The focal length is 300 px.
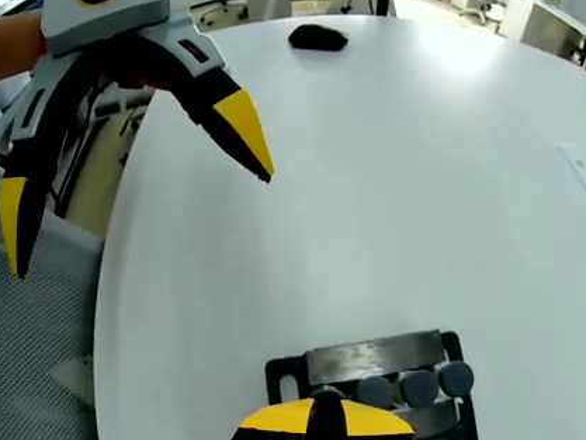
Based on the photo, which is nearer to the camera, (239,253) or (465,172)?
(239,253)

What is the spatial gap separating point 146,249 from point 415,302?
0.232 meters

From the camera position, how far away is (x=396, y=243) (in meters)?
0.229

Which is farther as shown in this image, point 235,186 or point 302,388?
point 235,186

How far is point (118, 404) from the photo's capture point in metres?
0.173

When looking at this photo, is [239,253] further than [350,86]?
No

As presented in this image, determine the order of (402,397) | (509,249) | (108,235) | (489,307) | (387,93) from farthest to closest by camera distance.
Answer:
1. (387,93)
2. (108,235)
3. (509,249)
4. (489,307)
5. (402,397)

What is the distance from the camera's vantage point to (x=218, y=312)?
0.211 metres

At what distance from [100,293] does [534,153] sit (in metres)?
0.513

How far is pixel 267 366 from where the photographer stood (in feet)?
0.594

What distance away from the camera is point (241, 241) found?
0.798 feet

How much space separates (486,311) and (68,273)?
36.5 centimetres

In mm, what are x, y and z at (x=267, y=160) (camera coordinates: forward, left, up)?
(148, 13, 30)

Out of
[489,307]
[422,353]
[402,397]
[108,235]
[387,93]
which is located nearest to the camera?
[402,397]

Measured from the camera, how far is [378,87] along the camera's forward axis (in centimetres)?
35.8

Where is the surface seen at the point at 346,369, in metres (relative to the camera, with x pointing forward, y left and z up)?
(0.142, -0.028, -0.078)

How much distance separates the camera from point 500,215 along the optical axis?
237mm

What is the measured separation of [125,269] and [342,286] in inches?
7.53

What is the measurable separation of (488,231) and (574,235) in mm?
129

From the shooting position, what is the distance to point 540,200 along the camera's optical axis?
0.805 feet

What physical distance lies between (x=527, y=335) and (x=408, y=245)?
13.1 centimetres

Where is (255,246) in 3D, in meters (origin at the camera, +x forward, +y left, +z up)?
(0.239, 0.031, -0.021)

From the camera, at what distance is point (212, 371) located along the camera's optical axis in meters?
0.186
